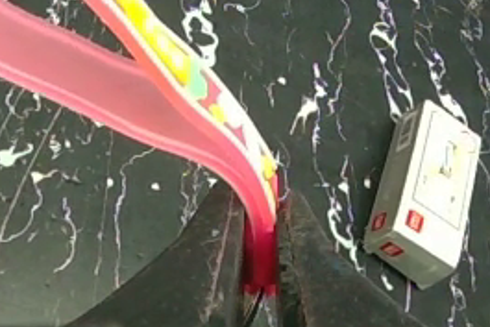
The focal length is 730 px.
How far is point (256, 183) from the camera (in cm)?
12.2
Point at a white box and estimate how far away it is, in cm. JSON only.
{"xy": [416, 228], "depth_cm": 45.3}
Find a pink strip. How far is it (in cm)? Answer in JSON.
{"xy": [161, 98], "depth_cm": 12.2}
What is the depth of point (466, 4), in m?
0.640
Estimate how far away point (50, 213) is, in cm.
37.5
